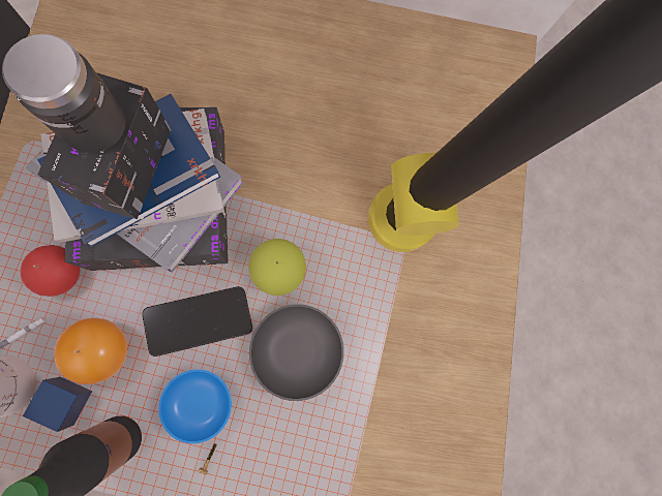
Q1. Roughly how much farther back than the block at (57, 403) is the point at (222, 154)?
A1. About 9.9 cm.

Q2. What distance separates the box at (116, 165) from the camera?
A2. About 44.3 cm from the camera.

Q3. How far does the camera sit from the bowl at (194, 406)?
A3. The bowl at (194, 406) sits about 62.3 cm away.

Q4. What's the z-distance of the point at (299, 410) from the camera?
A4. That's 63.8 cm.

